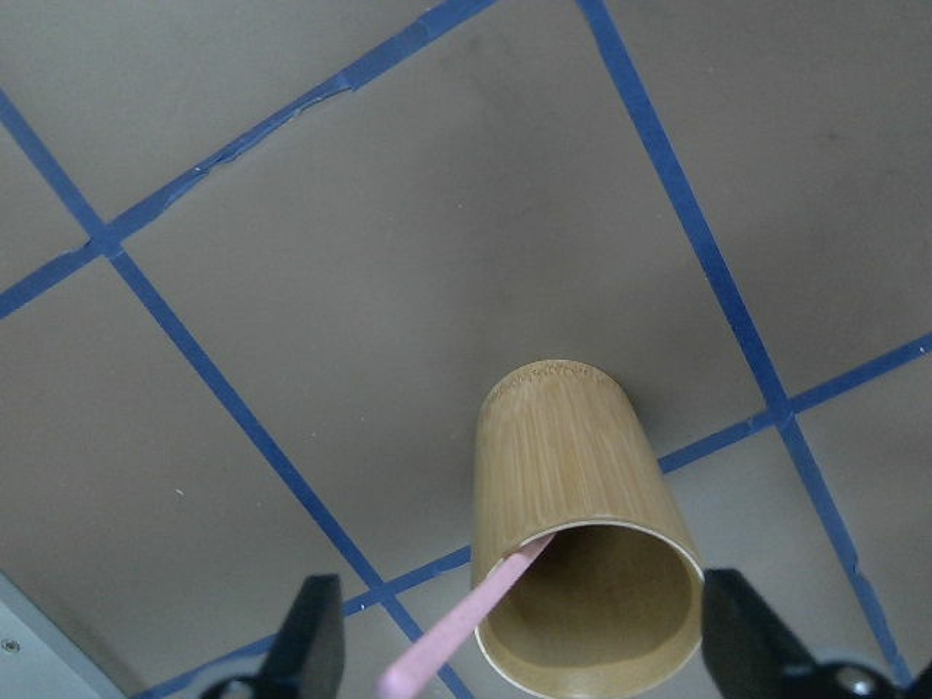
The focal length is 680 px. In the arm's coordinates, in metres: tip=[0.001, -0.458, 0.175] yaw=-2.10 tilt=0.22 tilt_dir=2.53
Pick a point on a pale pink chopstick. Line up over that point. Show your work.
Pale pink chopstick: at (412, 670)
Spot straight below the gripper: (499, 350)
Error right in the image ≈ -0.023 m
Error up in the image ≈ 0.003 m
Image right, in the arm's axes = (cos(yaw), sin(yaw)) = (cos(-2.10), sin(-2.10)) = (-0.505, -0.863)
Image up, in the arm's axes = (-sin(yaw), cos(yaw)) = (0.863, -0.505)
Move = error right × image right + error up × image up = -0.023 × (-0.505, -0.863) + 0.003 × (0.863, -0.505) = (0.014, 0.018) m
Target = tip + move = (0.001, -0.458) + (0.014, 0.018) = (0.015, -0.440) m
Length of the move = √(0.014² + 0.018²) = 0.023 m
Lined up before the move (within 0.02 m)? 0.023 ≥ 0.02, so no
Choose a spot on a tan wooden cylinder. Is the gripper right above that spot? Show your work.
Tan wooden cylinder: at (600, 619)
Spot straight below the gripper: (499, 350)
Error right in the image ≈ 0.037 m
Error up in the image ≈ -0.083 m
Image right, in the arm's axes = (cos(yaw), sin(yaw)) = (cos(-2.10), sin(-2.10)) = (-0.505, -0.863)
Image up, in the arm's axes = (-sin(yaw), cos(yaw)) = (0.863, -0.505)
Move = error right × image right + error up × image up = 0.037 × (-0.505, -0.863) + (-0.083) × (0.863, -0.505) = (-0.090, 0.010) m
Target = tip + move = (0.001, -0.458) + (-0.090, 0.010) = (-0.089, -0.448) m
Length of the move = √((-0.090)² + 0.010²) = 0.091 m
Lined up (within 0.02 m)? 0.091 ≥ 0.02, so no
